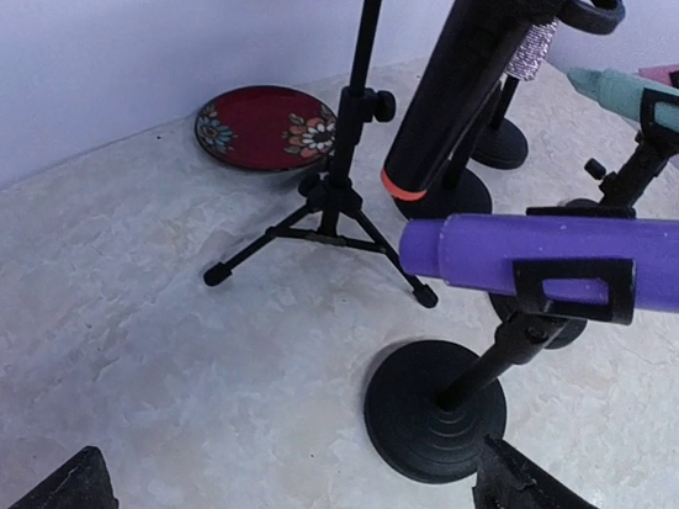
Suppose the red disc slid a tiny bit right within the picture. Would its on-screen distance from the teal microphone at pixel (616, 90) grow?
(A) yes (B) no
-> (B) no
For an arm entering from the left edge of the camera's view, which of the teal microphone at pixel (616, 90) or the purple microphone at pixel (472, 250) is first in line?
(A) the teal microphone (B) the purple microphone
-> (B) the purple microphone
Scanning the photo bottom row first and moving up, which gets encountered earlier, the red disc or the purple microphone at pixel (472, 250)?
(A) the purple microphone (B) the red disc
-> (A) the purple microphone
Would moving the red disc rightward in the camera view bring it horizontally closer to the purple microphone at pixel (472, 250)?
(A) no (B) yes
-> (B) yes
